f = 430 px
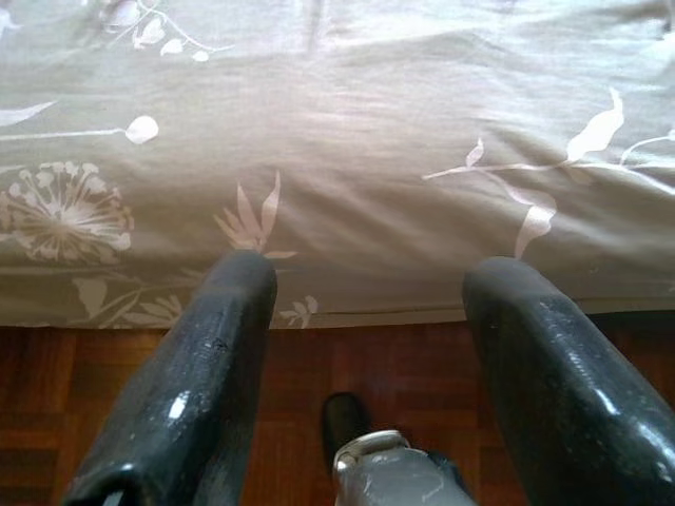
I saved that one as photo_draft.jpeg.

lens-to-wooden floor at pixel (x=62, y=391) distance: 27.3 inches
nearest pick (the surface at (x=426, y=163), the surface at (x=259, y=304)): the surface at (x=259, y=304)
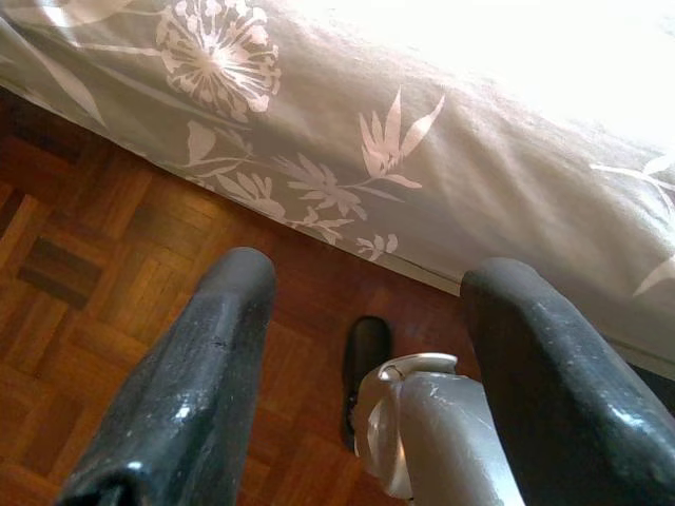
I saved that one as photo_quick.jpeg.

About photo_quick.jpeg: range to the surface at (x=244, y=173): 15.0 inches
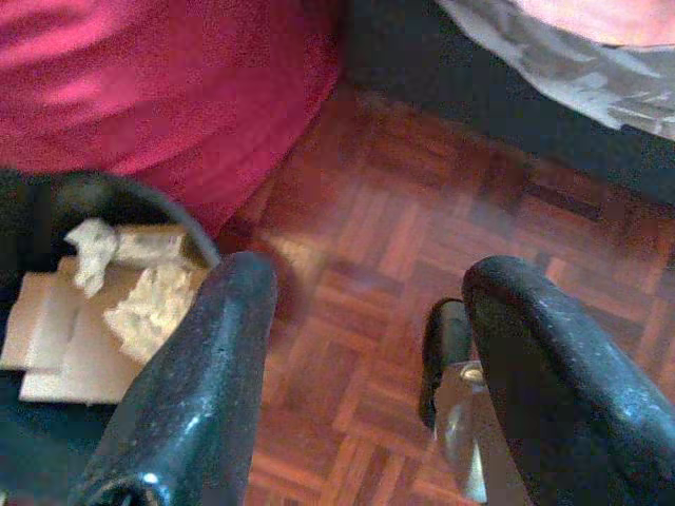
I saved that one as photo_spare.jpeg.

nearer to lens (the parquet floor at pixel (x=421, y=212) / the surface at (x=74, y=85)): the surface at (x=74, y=85)
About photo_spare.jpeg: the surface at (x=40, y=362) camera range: 17.9 inches
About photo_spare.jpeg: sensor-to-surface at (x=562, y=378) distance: 2.5 inches
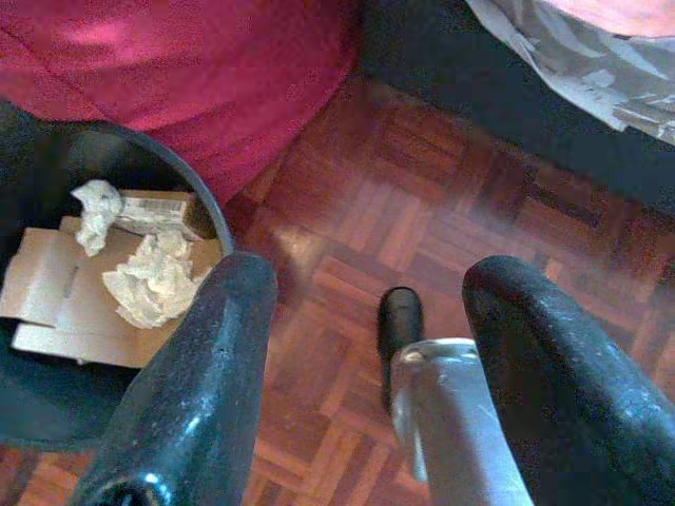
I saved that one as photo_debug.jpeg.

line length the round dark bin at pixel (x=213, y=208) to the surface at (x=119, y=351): 8.6 inches
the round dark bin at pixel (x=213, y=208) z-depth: 16.8 inches
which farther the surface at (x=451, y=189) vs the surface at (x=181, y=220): the surface at (x=451, y=189)
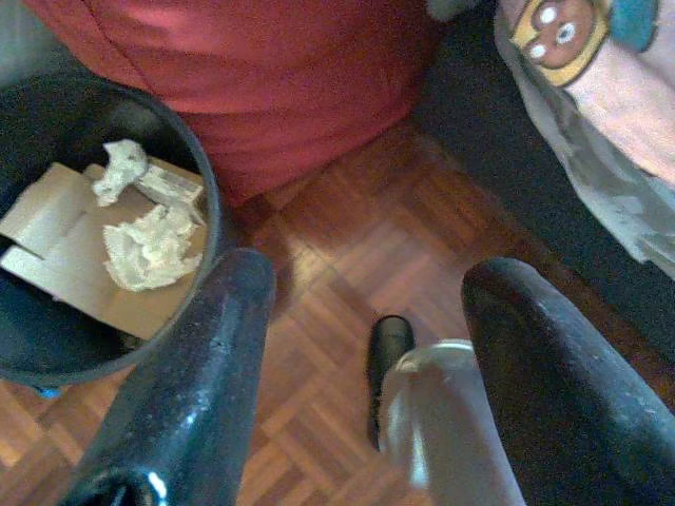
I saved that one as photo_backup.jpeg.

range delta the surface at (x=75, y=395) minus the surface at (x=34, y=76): 9.6 inches
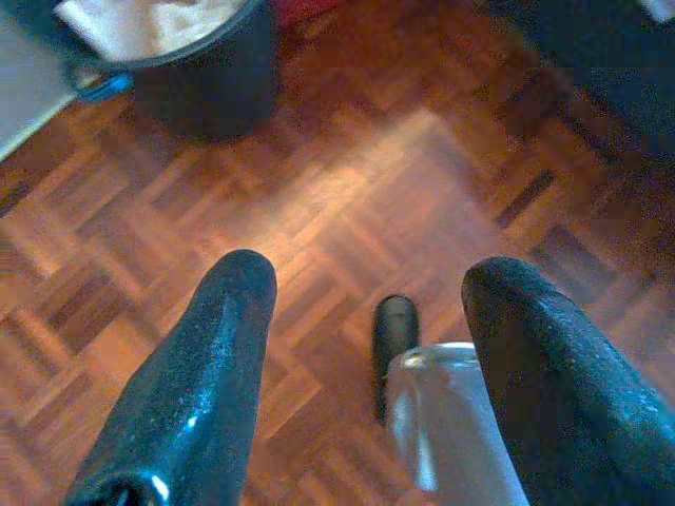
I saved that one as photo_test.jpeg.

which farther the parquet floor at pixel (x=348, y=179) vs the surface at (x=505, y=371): the parquet floor at pixel (x=348, y=179)
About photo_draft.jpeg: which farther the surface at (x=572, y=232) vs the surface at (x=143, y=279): the surface at (x=143, y=279)
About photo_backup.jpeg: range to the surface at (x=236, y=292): 3.1 inches
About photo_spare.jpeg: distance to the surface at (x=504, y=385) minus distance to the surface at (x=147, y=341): -16.5 inches
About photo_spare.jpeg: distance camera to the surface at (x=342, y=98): 26.1 inches
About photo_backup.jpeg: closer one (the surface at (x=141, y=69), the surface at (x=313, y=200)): the surface at (x=141, y=69)
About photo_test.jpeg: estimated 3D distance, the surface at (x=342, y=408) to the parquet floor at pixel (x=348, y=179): 14.1 inches
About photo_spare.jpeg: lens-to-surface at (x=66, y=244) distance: 19.7 inches
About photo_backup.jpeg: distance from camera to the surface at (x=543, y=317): 2.8 inches
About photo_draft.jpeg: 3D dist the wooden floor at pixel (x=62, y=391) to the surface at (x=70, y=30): 23.7 inches
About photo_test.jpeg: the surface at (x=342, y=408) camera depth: 25.3 inches
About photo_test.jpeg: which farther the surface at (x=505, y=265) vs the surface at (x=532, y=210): the surface at (x=532, y=210)
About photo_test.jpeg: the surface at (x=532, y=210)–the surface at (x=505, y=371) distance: 26.4 inches
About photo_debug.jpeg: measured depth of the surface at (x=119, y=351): 19.6 inches
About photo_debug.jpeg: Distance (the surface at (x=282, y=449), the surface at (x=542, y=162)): 23.8 inches
